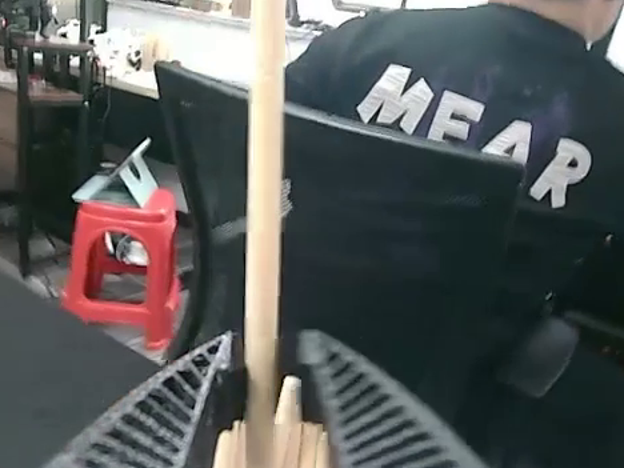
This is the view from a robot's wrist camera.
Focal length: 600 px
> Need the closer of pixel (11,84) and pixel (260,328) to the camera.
pixel (260,328)
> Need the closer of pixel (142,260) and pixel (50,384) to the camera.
pixel (50,384)
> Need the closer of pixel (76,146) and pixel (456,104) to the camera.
pixel (456,104)
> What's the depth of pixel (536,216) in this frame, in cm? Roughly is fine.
63
